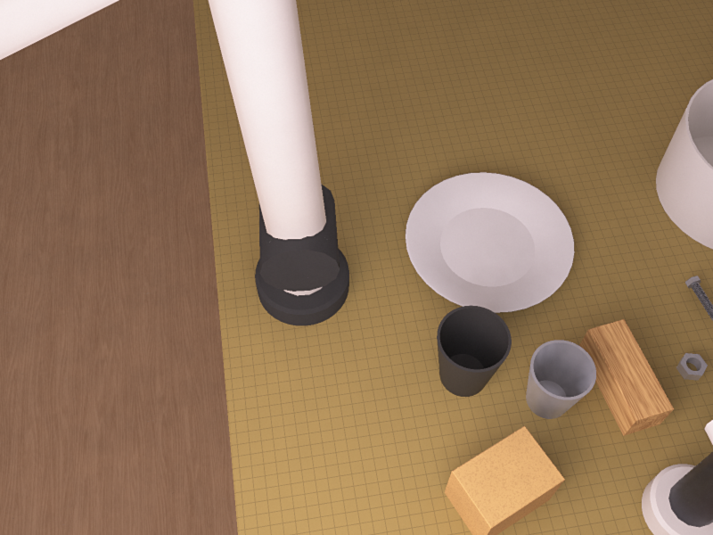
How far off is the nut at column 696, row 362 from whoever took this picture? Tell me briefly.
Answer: Depth: 34.7 inches.
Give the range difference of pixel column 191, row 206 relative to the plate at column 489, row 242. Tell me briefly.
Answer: 32.4 inches farther.
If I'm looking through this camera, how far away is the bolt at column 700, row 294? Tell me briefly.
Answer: 36.3 inches from the camera.
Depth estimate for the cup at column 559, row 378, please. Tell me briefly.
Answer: Estimated at 33.9 inches.
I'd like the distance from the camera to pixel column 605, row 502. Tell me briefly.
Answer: About 31.7 inches.
